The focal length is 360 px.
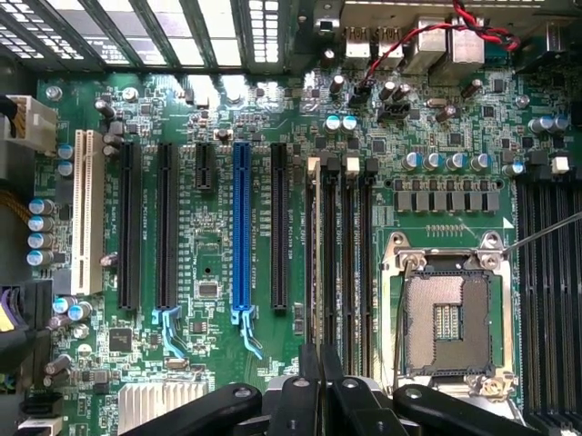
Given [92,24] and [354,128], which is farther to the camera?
[354,128]

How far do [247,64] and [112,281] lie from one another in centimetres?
14.2

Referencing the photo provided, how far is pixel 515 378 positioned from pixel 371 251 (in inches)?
4.39

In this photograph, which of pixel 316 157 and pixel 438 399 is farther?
pixel 316 157

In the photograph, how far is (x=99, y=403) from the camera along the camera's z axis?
7.64 inches

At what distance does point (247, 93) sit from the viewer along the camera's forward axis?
0.207 metres

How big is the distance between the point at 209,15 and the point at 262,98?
0.191ft

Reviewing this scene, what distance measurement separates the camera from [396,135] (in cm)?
21.0

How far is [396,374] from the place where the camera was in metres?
0.200

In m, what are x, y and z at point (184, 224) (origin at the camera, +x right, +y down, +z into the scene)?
(-0.060, 0.001, 0.201)

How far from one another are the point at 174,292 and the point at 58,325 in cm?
6.0

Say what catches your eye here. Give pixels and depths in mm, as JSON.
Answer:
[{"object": "cpu socket", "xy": [446, 318], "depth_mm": 204}]

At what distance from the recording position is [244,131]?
20.6 cm

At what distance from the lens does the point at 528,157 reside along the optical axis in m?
0.211

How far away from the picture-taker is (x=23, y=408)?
7.36 inches

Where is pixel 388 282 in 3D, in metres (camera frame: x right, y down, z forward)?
(0.056, 0.034, 0.204)

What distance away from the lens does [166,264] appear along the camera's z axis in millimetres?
192

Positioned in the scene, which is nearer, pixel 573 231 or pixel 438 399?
pixel 438 399
